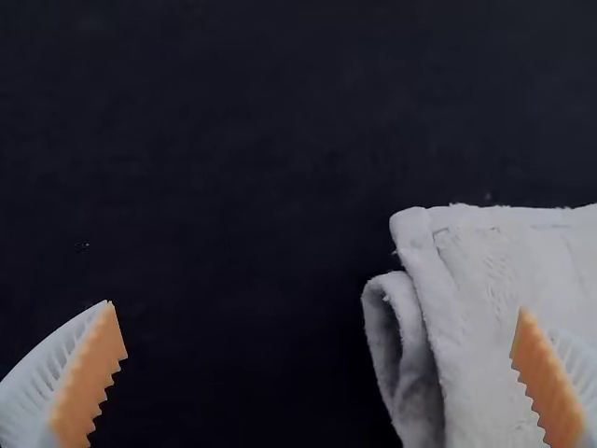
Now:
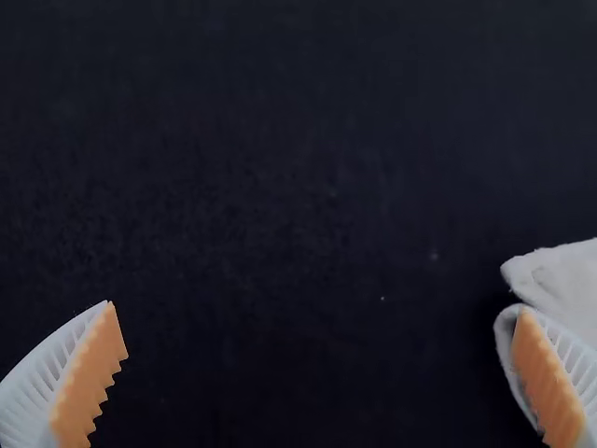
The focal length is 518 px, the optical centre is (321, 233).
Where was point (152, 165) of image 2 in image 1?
[183, 82]
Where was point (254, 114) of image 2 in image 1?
[296, 34]
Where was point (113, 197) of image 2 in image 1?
[137, 115]
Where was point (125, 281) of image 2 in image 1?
[147, 206]
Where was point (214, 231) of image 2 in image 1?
[251, 154]
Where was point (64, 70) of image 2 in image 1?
out of view
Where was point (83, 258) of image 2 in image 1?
[100, 180]
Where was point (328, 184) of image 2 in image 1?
[377, 110]
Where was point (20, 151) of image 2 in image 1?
[36, 69]
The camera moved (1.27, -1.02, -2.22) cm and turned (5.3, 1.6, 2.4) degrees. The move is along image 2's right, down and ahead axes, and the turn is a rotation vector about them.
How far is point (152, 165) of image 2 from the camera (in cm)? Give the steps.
In image 1: (183, 82)
Lens distortion: too large to triangulate
Depth ≈ 22.2 cm
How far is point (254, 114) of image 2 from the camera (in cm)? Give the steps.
In image 1: (296, 34)
Lens distortion: too large to triangulate
Depth ≈ 25.0 cm
